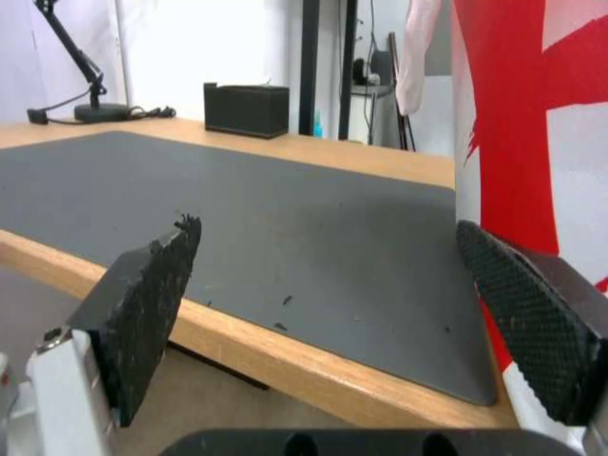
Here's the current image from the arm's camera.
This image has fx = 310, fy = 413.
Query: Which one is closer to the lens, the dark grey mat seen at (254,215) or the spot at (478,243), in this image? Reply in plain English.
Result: That would be the spot at (478,243).
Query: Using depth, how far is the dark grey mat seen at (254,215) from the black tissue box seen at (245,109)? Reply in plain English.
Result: Around 45.5 cm.
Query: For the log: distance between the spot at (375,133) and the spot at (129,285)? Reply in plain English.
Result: 234.0 cm
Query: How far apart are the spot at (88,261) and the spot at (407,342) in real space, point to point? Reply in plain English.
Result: Around 32.0 cm, point to point.
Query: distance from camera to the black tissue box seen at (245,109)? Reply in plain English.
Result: I'd estimate 80.1 cm.
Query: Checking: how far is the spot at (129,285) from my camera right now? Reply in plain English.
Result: Estimated at 9.0 cm.
